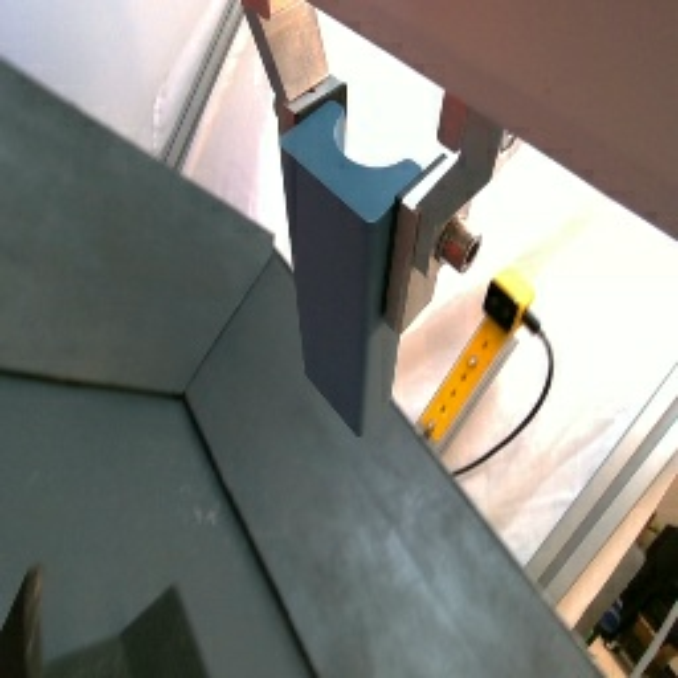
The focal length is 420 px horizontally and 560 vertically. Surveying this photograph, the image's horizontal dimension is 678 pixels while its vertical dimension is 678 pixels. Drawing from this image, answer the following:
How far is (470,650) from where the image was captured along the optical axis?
36.4 centimetres

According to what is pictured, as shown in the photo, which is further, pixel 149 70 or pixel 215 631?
pixel 149 70

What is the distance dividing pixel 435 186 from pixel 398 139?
2.012 feet

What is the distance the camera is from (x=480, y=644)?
1.202 ft

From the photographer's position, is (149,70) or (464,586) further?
(149,70)

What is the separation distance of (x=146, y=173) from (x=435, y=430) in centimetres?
41.5

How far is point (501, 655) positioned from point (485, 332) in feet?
0.852

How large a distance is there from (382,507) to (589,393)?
10.31 inches

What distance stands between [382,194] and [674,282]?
497 millimetres

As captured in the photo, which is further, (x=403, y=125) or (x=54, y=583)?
(x=403, y=125)

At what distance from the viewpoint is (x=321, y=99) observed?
0.425ft

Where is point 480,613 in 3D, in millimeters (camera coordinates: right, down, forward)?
(138, 188, 380)

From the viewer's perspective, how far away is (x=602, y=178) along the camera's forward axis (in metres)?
0.064

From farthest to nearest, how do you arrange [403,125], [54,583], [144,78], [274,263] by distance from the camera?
[144,78] → [403,125] → [274,263] → [54,583]

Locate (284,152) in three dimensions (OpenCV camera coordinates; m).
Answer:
(-0.014, -0.042, 0.122)

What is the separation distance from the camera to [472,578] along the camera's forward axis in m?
0.396

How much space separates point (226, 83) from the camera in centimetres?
86.1

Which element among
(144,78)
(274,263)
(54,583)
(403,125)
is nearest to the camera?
(54,583)

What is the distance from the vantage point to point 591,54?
5.7cm

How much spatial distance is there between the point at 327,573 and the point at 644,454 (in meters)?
0.329

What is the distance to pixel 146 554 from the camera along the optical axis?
336 mm

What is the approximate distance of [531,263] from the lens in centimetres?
53.9

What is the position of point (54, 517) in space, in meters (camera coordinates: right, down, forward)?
(-0.206, 0.098, 0.305)
